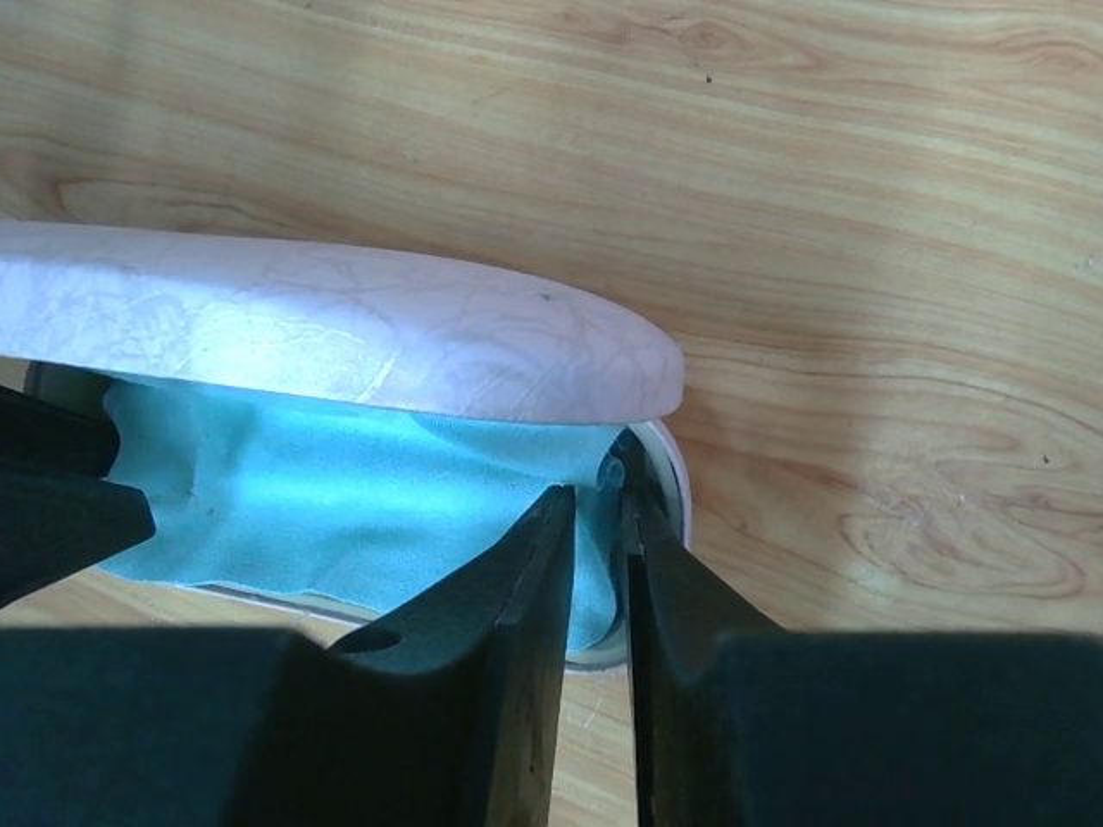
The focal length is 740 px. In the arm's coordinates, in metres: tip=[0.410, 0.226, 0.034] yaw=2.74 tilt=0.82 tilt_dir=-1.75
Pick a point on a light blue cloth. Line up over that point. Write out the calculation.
Light blue cloth: pixel (335, 483)
Where the gripper would land: (597, 506)
Gap right in the picture ≈ -0.061 m
Gap up in the picture ≈ 0.002 m
Picture right, in the arm's axes = (cos(yaw), sin(yaw)) = (cos(2.74), sin(2.74)) = (-0.920, 0.391)
Picture up, in the arm's axes = (-sin(yaw), cos(yaw)) = (-0.391, -0.920)
Move = gap right * picture right + gap up * picture up = -0.061 * (-0.920, 0.391) + 0.002 * (-0.391, -0.920) = (0.055, -0.026) m
New position = tip + move = (0.410, 0.226) + (0.055, -0.026) = (0.465, 0.200) m
Distance to move = sqrt(0.055^2 + (-0.026)^2) = 0.061 m
Lined up before the move (within 0.02 m)? 0.061 >= 0.02, so no
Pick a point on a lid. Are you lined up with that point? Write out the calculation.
Lid: pixel (283, 319)
Where the gripper would land: (597, 506)
Gap right in the picture ≈ -0.024 m
Gap up in the picture ≈ 0.036 m
Picture right, in the arm's axes = (cos(yaw), sin(yaw)) = (cos(2.74), sin(2.74)) = (-0.920, 0.391)
Picture up, in the arm's axes = (-sin(yaw), cos(yaw)) = (-0.391, -0.920)
Move = gap right * picture right + gap up * picture up = -0.024 * (-0.920, 0.391) + 0.036 * (-0.391, -0.920) = (0.008, -0.043) m
New position = tip + move = (0.410, 0.226) + (0.008, -0.043) = (0.418, 0.183) m
Distance to move = sqrt(0.008^2 + (-0.043)^2) = 0.044 m
Lined up (within 0.02 m)? 0.044 >= 0.02, so no
